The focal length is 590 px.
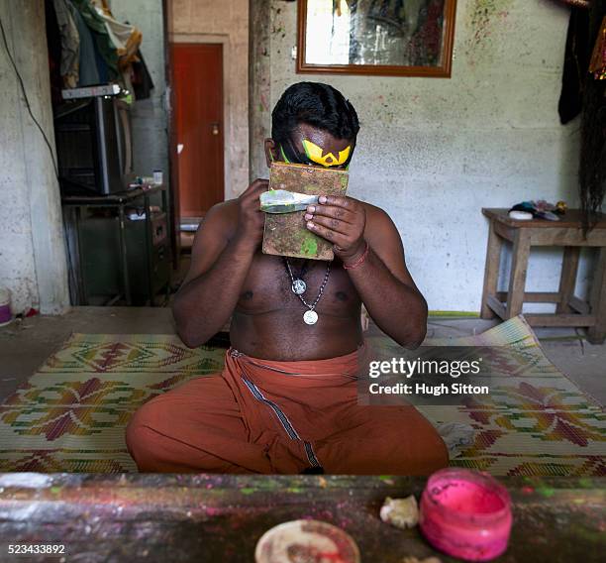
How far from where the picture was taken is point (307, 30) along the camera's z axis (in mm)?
3652

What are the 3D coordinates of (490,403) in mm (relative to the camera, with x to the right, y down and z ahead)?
(835, 544, 2627)

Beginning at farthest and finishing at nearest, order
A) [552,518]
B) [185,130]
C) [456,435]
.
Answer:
[185,130] → [456,435] → [552,518]

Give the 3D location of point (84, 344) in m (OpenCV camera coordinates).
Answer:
(-1.21, 0.35, 3.28)

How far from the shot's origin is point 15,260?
3.82m

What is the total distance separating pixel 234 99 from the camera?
7.71 m

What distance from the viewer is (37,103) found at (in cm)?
361

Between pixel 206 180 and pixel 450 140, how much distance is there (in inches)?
196

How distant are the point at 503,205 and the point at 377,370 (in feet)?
7.26

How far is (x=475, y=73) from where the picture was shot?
12.4 ft

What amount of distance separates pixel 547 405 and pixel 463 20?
243cm

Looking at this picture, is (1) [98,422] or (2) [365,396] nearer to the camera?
(2) [365,396]

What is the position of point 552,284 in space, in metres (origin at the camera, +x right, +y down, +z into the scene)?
(1.75, 0.02, 4.15)

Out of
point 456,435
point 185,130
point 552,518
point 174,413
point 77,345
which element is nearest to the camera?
point 552,518

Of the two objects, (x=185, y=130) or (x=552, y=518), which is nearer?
(x=552, y=518)

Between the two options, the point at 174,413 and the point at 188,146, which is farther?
the point at 188,146

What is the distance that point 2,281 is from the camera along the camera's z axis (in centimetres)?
384

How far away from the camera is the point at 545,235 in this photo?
3.46 m

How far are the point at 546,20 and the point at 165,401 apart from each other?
342 centimetres

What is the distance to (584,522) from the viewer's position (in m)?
1.02

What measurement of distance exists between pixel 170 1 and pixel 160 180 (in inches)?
74.5

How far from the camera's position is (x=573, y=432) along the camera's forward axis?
2.36 meters

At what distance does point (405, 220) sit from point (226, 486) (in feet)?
10.3
